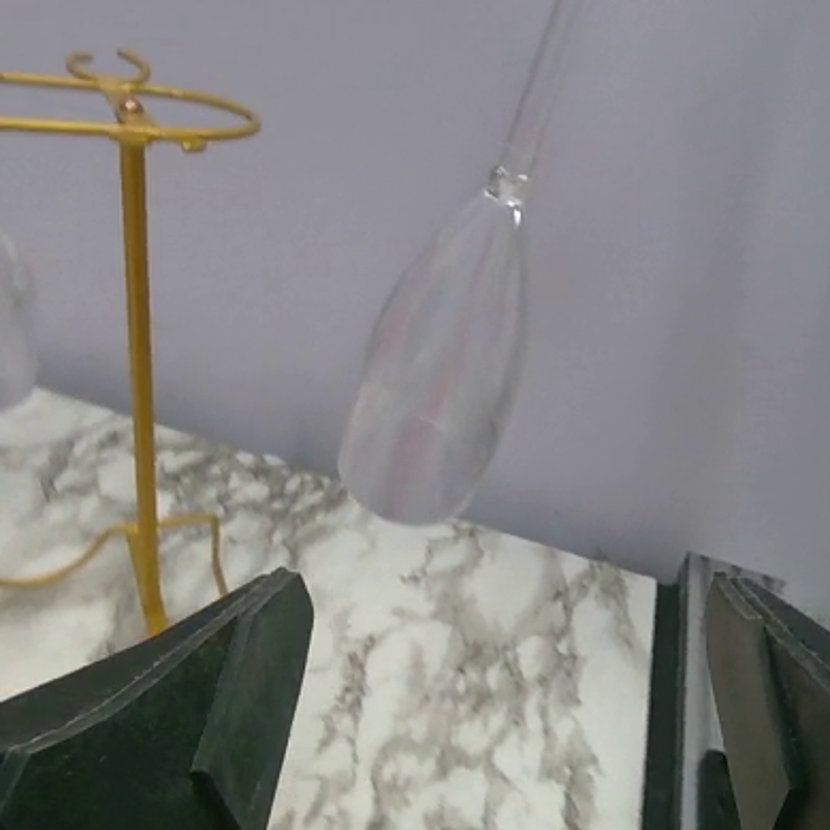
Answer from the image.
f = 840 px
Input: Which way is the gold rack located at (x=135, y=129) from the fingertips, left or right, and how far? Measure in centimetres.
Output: 15.8 cm to the left.
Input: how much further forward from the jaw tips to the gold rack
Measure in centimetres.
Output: 24.7 cm.
